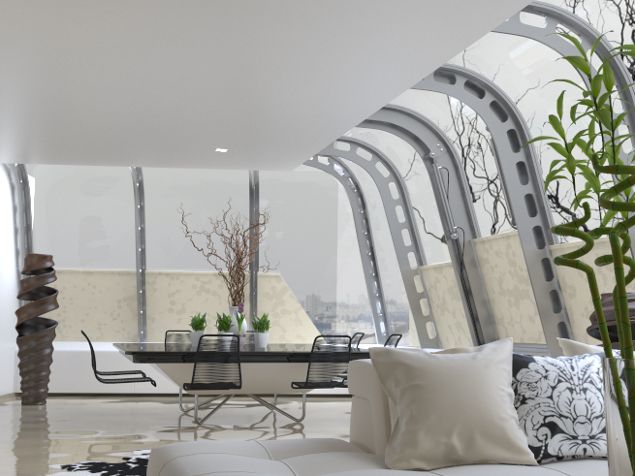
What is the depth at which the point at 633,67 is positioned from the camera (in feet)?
19.6

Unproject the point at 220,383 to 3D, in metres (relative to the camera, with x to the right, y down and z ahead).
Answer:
(-0.83, 1.25, 7.41)

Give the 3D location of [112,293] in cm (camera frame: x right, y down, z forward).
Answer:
(-283, 77, 1217)

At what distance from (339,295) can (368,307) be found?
1.51 ft

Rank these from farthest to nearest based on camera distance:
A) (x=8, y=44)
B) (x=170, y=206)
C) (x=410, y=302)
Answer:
(x=170, y=206)
(x=410, y=302)
(x=8, y=44)

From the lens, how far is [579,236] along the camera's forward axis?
201 centimetres

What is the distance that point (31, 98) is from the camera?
7590mm

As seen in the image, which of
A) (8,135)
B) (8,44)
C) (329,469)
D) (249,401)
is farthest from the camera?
(249,401)

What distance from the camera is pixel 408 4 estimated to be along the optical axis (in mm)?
5110

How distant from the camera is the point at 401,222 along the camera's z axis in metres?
10.9

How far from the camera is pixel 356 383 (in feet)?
12.9

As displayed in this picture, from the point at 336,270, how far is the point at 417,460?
9.06m

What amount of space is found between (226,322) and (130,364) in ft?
11.2

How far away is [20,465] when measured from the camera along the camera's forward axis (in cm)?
612

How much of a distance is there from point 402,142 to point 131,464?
5.10 metres

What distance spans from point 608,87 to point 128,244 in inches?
420

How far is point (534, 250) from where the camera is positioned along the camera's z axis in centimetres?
753

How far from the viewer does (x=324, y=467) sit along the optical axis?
10.5ft

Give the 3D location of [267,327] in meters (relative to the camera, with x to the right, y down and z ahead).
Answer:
(-0.53, 0.95, 9.17)

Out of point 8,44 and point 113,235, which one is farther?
point 113,235

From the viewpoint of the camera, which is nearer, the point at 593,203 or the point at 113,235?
the point at 593,203

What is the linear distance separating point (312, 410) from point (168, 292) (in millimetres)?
3203
